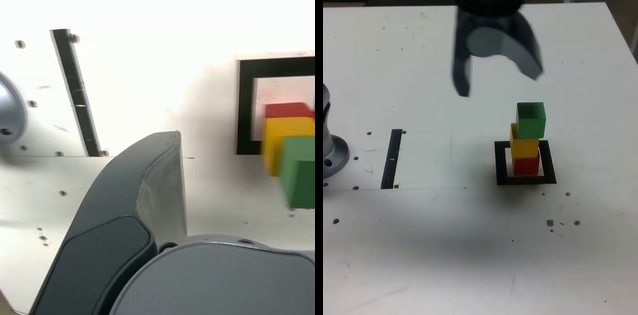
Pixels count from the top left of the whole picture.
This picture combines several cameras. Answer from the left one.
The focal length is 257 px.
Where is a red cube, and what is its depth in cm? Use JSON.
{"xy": [286, 112], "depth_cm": 24.9}
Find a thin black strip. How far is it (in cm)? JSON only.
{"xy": [74, 88], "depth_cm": 29.2}
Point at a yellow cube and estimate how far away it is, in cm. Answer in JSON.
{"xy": [276, 138], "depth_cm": 20.4}
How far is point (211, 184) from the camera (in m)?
0.331
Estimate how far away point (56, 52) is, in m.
0.274
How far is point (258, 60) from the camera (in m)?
0.251
